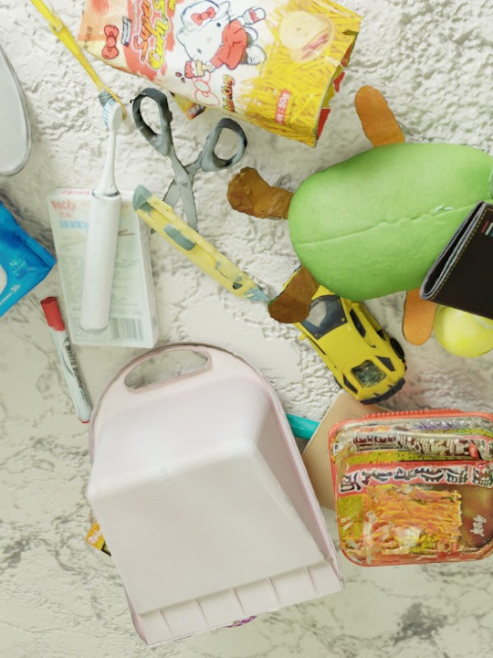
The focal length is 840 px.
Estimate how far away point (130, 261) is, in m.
0.79
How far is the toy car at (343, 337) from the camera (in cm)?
80.3
